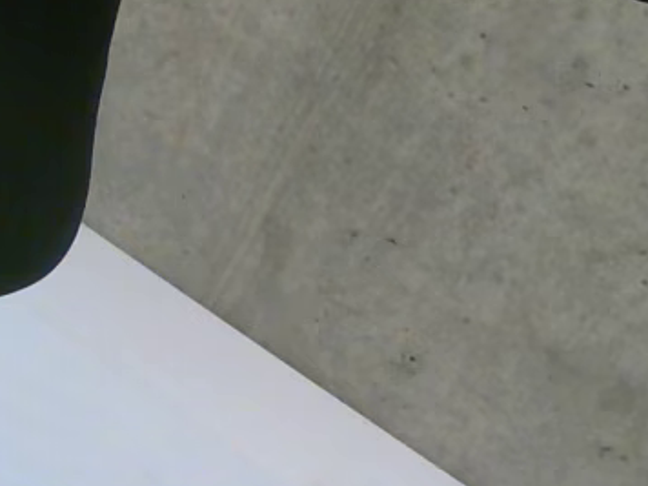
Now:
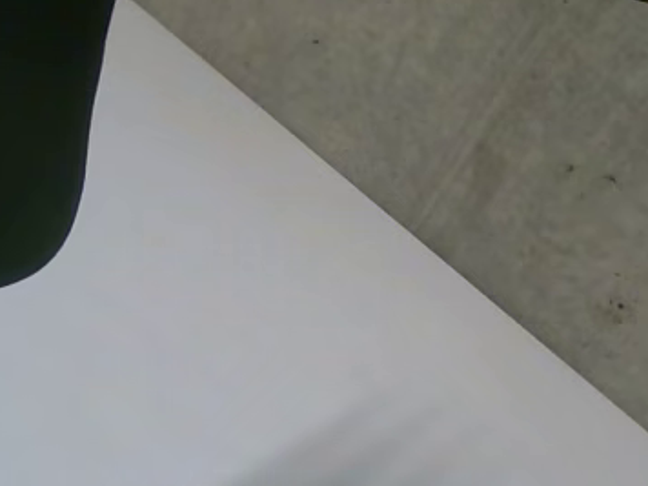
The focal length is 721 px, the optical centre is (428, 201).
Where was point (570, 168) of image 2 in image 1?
[354, 234]
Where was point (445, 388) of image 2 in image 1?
[239, 468]
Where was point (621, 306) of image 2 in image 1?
[413, 359]
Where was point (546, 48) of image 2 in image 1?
[322, 122]
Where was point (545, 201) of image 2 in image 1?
[334, 266]
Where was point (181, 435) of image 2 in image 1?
out of view
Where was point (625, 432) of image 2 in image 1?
[425, 478]
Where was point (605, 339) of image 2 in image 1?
[401, 391]
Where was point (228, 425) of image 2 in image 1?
out of view
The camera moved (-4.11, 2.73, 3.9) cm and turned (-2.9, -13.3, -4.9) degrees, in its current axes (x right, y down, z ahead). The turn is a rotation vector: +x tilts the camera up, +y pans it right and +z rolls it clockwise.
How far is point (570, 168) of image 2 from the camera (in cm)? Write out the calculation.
Match in image 1: (354, 234)
Lens distortion: small
With the camera's turn undone = (354, 234) rotated by (2.9, 13.3, 4.9) degrees = (521, 198)
Parallax in x = 521 - 570 = -49 px
Pixels from centre = 521 - 428 = 93 px
Depth = (focal length * move right - pixels from centre * move ahead) / parallax = (721 * (-4.11) - 93 * 3.9) / (-49) = (-2963.31 - 362.7) / (-49) = -3326.01 / (-49) = 67.9 cm
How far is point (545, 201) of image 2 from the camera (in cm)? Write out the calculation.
Match in image 1: (334, 266)
Lens distortion: small
With the camera's turn undone = (334, 266) rotated by (2.9, 13.3, 4.9) degrees = (498, 228)
Parallax in x = 498 - 545 = -47 px
Pixels from centre = 498 - 428 = 70 px
Depth = (focal length * move right - pixels from centre * move ahead) / parallax = (721 * (-4.11) - 70 * 3.9) / (-47) = (-2963.31 - 273) / (-47) = -3236.31 / (-47) = 68.9 cm
